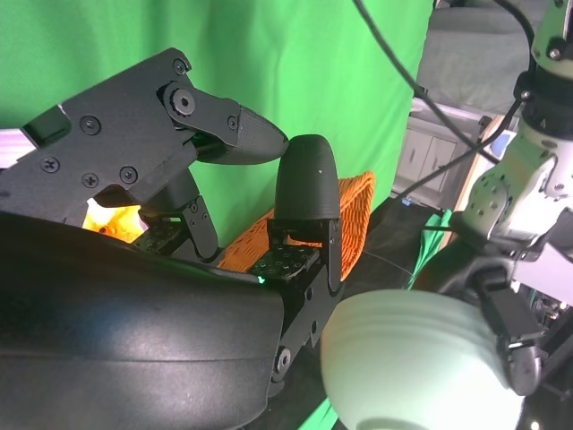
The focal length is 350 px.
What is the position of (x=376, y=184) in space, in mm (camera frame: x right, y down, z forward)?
(185, -65, 757)

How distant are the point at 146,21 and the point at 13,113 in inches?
3.82

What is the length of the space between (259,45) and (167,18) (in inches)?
4.02

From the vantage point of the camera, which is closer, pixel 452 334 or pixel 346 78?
pixel 452 334

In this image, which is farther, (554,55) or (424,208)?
(424,208)

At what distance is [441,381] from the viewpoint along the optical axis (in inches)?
10.18

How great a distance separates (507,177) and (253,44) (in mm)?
245

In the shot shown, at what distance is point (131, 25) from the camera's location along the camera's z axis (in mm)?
216

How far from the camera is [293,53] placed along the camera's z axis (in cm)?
36.1

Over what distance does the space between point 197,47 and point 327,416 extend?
96.8cm

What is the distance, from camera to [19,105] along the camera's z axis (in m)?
0.189

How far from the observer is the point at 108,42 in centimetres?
21.0

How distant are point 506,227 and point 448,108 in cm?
199.9

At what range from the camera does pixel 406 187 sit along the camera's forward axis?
232.1cm

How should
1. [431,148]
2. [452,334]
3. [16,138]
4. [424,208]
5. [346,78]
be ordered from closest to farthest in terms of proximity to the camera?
1. [16,138]
2. [452,334]
3. [346,78]
4. [424,208]
5. [431,148]

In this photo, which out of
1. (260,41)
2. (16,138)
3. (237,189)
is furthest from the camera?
(237,189)

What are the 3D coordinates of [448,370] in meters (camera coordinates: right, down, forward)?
(0.119, 0.118, 0.260)

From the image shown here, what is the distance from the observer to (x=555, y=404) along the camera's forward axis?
14.477 feet

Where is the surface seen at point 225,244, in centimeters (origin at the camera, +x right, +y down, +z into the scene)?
(-7.7, 3.5, 40.8)

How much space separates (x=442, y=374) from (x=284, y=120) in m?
0.292

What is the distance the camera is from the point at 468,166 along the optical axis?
2028 mm

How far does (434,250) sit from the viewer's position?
1239 millimetres

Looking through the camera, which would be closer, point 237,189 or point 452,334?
point 452,334
